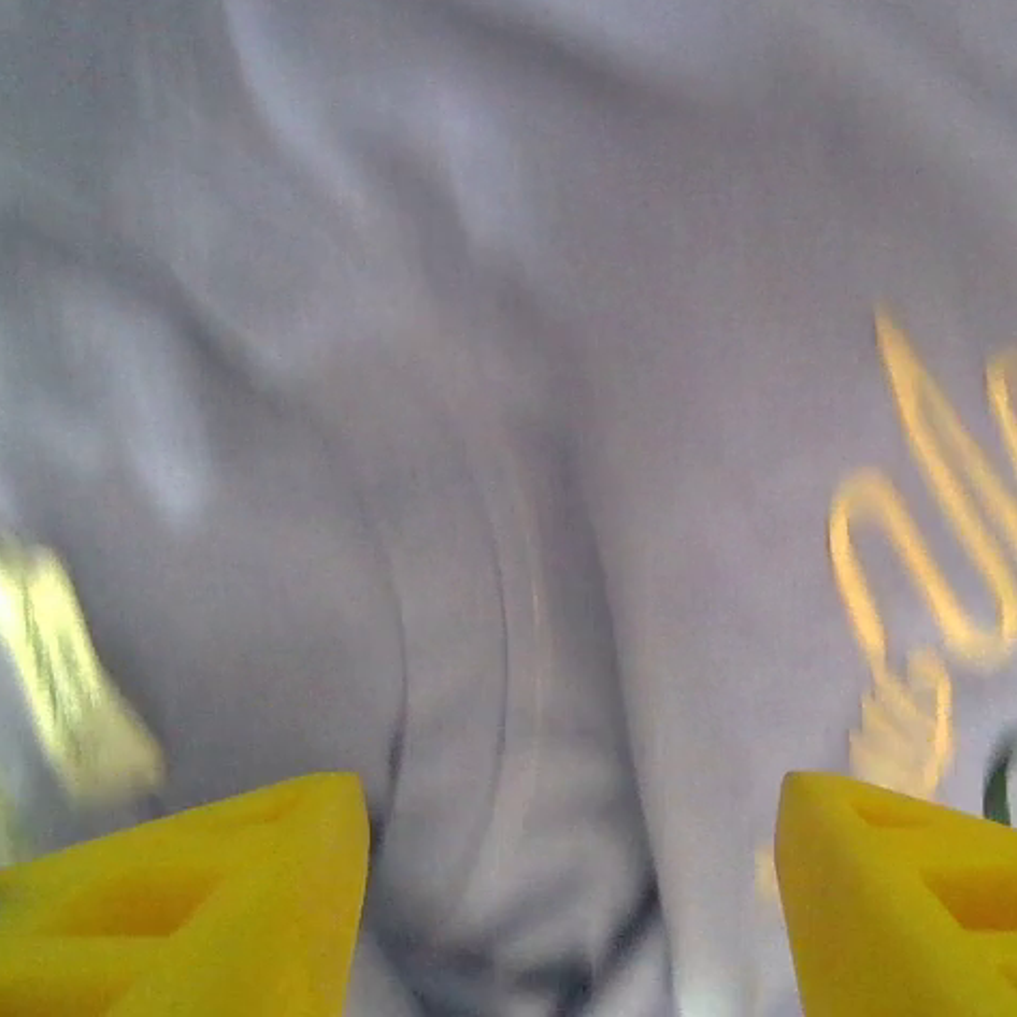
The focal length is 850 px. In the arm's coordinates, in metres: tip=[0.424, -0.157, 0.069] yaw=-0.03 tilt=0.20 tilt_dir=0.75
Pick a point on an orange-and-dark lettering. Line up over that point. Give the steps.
Orange-and-dark lettering: pixel (998, 566)
Where the gripper would land: (528, 627)
Gap right in the image ~ 0.082 m
Gap up in the image ~ 0.006 m
Image right, in the arm's axes = (cos(yaw), sin(yaw)) = (cos(-0.03), sin(-0.03)) = (1.000, -0.030)
Image up, in the arm's axes = (-sin(yaw), cos(yaw)) = (0.030, 1.000)
Move = gap right * image right + gap up * image up = 0.082 * (1.000, -0.030) + 0.006 * (0.030, 1.000) = (0.082, 0.004) m
New position = tip + move = (0.424, -0.157) + (0.082, 0.004) = (0.506, -0.153) m
Distance to move = sqrt(0.082**2 + 0.004**2) = 0.082 m
Already lined up (within 0.02 m)? 0.082 >= 0.02, so no
